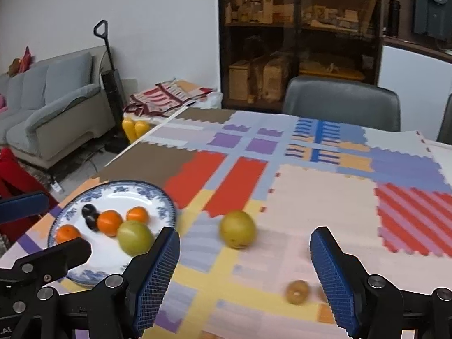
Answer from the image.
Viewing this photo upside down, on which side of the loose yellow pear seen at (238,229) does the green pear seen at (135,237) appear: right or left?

Right

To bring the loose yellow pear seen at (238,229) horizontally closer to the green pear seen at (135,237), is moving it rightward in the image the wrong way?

Yes

